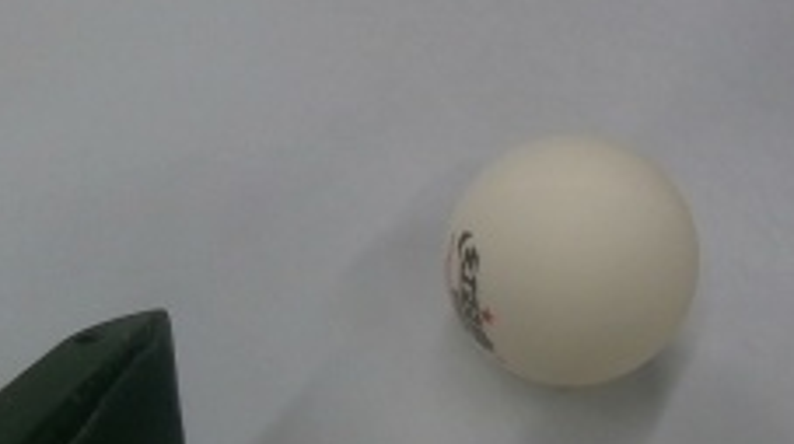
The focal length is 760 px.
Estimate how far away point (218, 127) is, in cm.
16.4
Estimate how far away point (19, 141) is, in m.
0.156
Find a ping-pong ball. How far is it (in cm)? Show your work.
Pixel: (571, 242)
Edges: (449, 262), (697, 262)
Size in pixels = 697 - 449 = 248 px
True size ≈ 3.7 cm
Distance = focal length * true size / size in pixels = 760 * 3.7 / 248 = 11.3 cm
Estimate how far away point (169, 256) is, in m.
0.142
